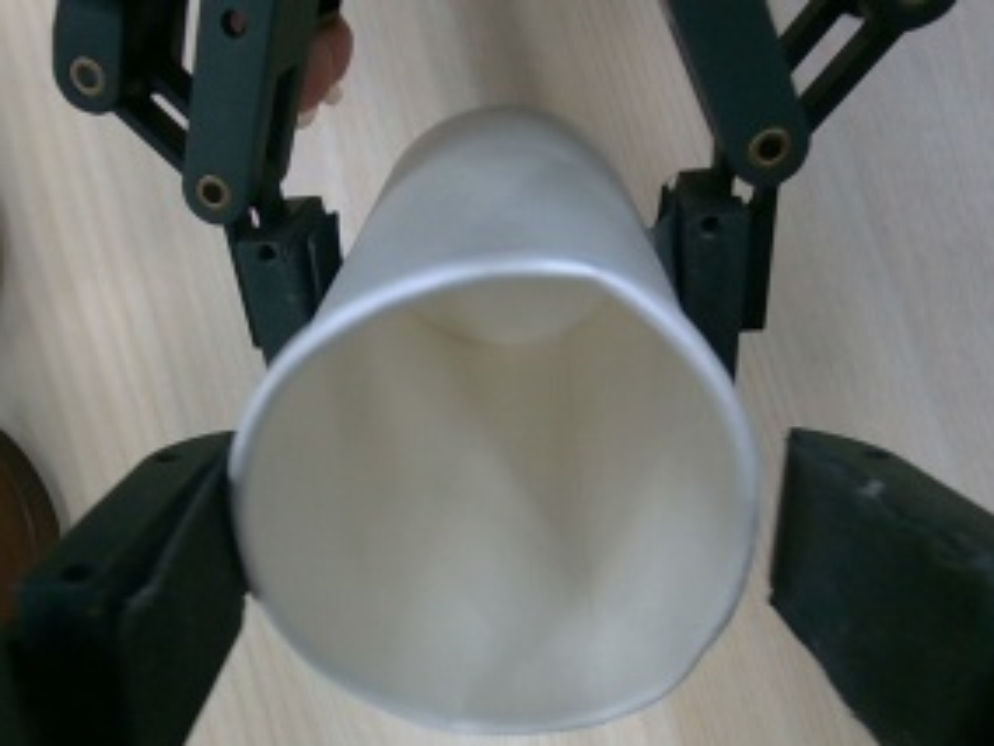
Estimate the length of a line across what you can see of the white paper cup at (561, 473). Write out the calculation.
Real span ≈ 5.0 cm
Endpoints: (317, 321), (739, 584)
Span in the image = √((739 − 317)² + (584 − 321)²) = 497 px
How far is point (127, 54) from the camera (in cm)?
10.2
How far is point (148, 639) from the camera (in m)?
0.067
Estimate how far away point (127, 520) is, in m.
0.073
